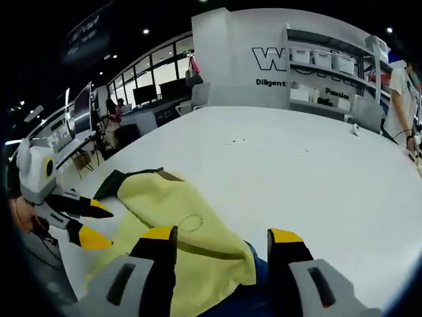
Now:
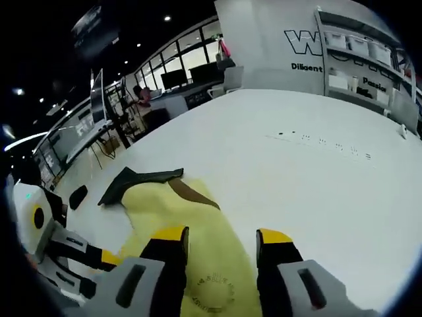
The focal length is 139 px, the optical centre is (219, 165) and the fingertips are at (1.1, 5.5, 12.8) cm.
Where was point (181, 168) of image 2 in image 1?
[161, 167]
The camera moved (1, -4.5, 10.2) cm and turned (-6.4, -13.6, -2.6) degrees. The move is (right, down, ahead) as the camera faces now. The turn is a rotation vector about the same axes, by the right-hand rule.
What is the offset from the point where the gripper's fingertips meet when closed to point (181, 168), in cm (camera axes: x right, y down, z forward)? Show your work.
Same point in image 1: (161, 167)
Lens distortion: small
Without the rotation = (161, 167) rotated by (6.4, 13.6, 2.6) degrees = (197, 150)
Disparity in y = 150 - 168 = -18 px
Pixels from centre = 150 - 165 = -15 px
Depth = (focal length * move down - pixels from centre * move ahead) / disparity = (139 * (-4.5) - (-15) * 10.2) / (-18) = (-625.5 - (-153)) / (-18) = -472.5 / (-18) = 26.2 cm
Right of the camera: about -7.3 cm
Down from the camera: about 0.7 cm
From the fingertips = (right, down, depth) - fingertips = (-7.3, 0.7, 26.2) - (1.1, 5.5, 12.8) = (-8.4, -4.8, 13.4) cm
Between the fingers? no
